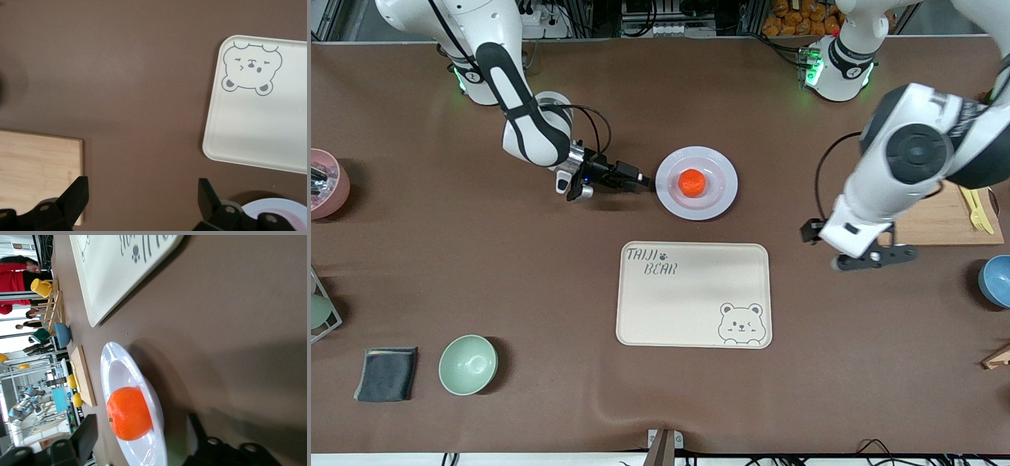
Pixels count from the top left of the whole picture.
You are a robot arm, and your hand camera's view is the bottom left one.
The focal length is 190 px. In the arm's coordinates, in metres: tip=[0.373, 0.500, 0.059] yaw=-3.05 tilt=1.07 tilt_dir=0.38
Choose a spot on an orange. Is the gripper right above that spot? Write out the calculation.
Orange: pixel (128, 413)
Spot straight below the gripper: (192, 398)
Offset right in the image: about -0.064 m
Offset up in the image: about -0.044 m
Image right, in the arm's axes = (cos(yaw), sin(yaw)) = (cos(-3.05), sin(-3.05)) = (-0.996, -0.091)
Image up, in the arm's axes = (-sin(yaw), cos(yaw)) = (0.091, -0.996)
Move = offset right * image right + offset up * image up = -0.064 * (-0.996, -0.091) + (-0.044) * (0.091, -0.996) = (0.060, 0.050) m
Target = tip + move = (0.373, 0.500) + (0.060, 0.050) = (0.433, 0.550) m
Length of the move = sqrt(0.060^2 + 0.050^2) = 0.078 m
Lined up (within 0.02 m)? 0.078 >= 0.02, so no
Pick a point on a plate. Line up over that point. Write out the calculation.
Plate: pixel (115, 360)
Spot straight below the gripper: (192, 398)
Offset right in the image: about -0.140 m
Offset up in the image: about -0.001 m
Image right, in the arm's axes = (cos(yaw), sin(yaw)) = (cos(-3.05), sin(-3.05)) = (-0.996, -0.091)
Image up, in the arm's axes = (-sin(yaw), cos(yaw)) = (0.091, -0.996)
Move = offset right * image right + offset up * image up = -0.140 * (-0.996, -0.091) + (-0.001) * (0.091, -0.996) = (0.139, 0.014) m
Target = tip + move = (0.373, 0.500) + (0.139, 0.014) = (0.512, 0.514) m
Length of the move = sqrt(0.139^2 + 0.014^2) = 0.140 m
Already lined up (within 0.02 m)? 0.140 >= 0.02, so no
